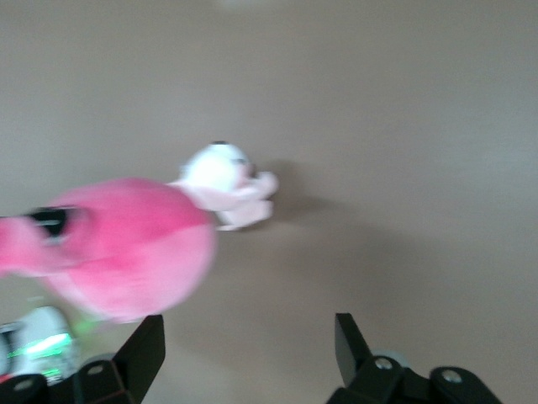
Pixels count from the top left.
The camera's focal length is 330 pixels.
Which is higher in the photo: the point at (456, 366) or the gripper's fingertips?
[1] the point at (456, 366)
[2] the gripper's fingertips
[2]
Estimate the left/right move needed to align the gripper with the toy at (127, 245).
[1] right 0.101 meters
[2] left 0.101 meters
[2]
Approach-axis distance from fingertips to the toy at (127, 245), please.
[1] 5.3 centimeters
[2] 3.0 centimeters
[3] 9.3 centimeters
[3]
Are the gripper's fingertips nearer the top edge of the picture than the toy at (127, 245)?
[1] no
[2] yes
[1]
